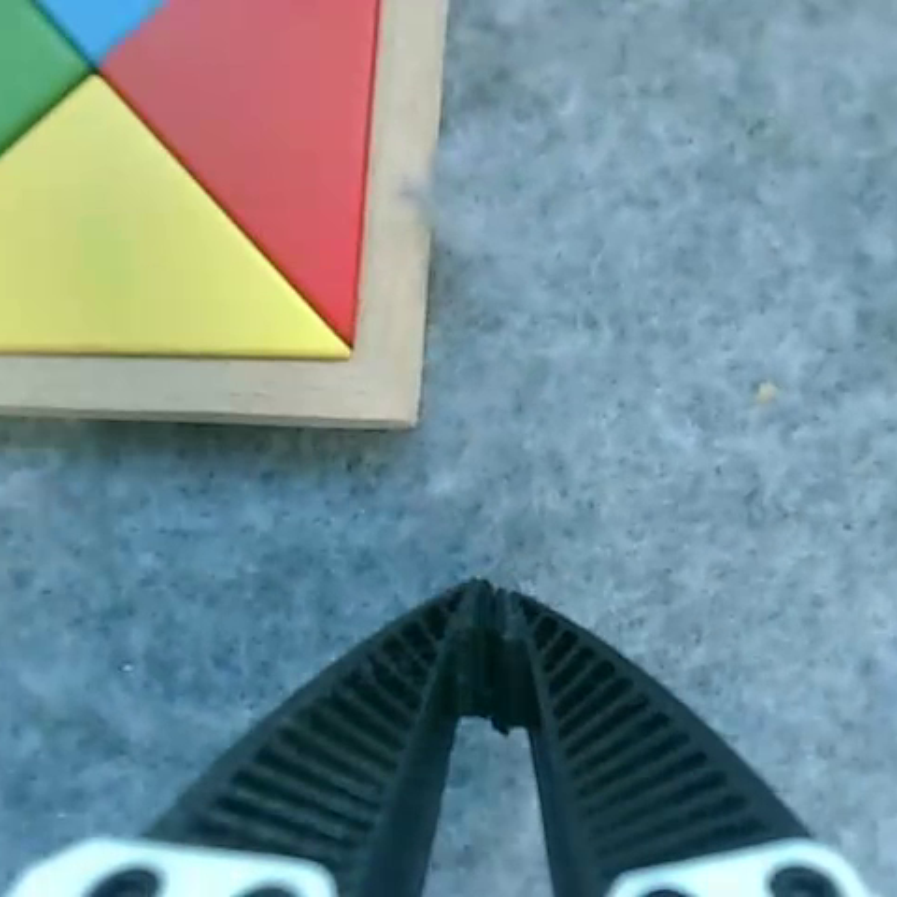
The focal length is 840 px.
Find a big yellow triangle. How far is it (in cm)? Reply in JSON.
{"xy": [86, 243], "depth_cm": 14.0}
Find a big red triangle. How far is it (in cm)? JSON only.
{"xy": [253, 88], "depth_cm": 14.2}
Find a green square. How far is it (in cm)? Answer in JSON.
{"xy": [2, 66], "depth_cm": 14.5}
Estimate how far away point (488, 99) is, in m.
0.15
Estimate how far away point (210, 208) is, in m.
0.14
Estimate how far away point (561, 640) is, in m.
0.11
